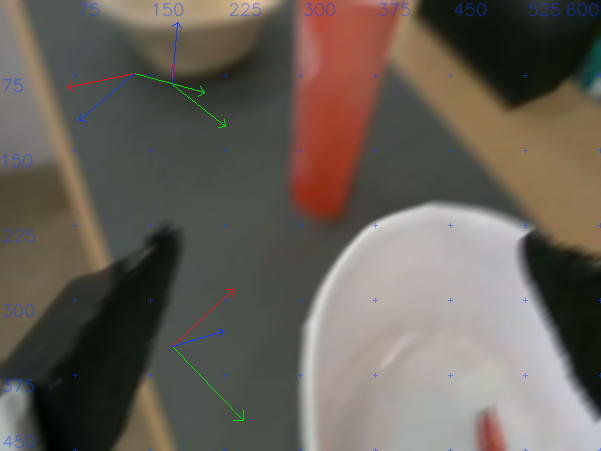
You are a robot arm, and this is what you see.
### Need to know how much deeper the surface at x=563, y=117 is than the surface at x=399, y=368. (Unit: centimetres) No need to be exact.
23 cm.

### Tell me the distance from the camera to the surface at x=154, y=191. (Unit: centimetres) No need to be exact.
41 cm.

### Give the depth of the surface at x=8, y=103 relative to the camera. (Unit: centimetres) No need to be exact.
126 cm.

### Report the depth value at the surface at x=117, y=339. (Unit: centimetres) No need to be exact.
9 cm.

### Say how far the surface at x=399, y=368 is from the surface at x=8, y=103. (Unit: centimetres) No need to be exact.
135 cm.

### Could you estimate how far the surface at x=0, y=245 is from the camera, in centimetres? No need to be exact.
123 cm.

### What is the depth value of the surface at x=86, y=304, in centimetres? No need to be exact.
9 cm.

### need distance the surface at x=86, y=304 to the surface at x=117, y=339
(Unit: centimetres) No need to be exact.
1 cm.

